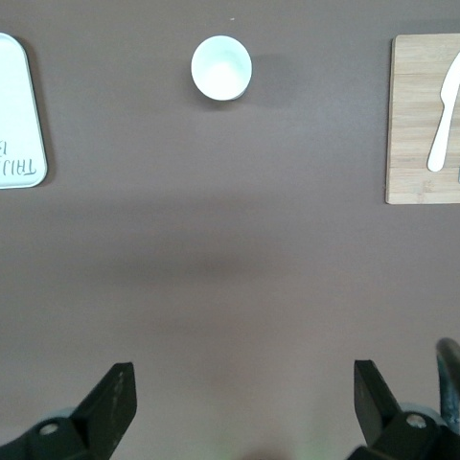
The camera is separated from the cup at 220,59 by 19 in.
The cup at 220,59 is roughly 3 in across.
